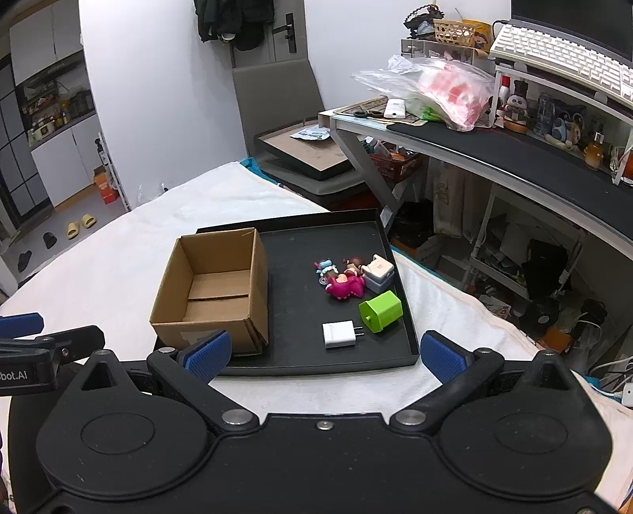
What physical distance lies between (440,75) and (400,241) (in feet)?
1.898

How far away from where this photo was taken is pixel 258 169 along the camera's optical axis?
95.6 cm

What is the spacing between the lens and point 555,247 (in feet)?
2.210

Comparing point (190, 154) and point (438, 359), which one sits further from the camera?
point (190, 154)

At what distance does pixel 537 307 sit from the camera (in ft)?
2.100

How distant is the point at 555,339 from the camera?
0.630 meters

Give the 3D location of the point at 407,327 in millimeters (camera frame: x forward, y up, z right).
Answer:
(437, -100, 127)

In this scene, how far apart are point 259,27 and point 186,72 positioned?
1.804 ft

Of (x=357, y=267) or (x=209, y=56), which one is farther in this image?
(x=209, y=56)

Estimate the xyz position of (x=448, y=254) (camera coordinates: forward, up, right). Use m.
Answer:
(1.096, 0.032, 0.486)

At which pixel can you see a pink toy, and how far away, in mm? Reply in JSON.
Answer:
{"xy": [345, 286], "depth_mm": 482}

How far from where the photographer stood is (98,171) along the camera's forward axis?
5.753 ft

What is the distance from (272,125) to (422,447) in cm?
118.0

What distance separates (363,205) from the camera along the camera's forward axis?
1009mm

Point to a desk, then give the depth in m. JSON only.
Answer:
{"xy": [514, 158], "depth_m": 0.395}

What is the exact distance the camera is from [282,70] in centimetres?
100.8

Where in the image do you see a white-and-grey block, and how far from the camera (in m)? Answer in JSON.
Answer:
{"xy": [378, 273], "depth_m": 0.477}

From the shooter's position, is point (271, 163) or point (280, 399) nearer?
point (280, 399)

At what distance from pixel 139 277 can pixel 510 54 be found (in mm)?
910

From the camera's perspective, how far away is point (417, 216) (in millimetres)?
955
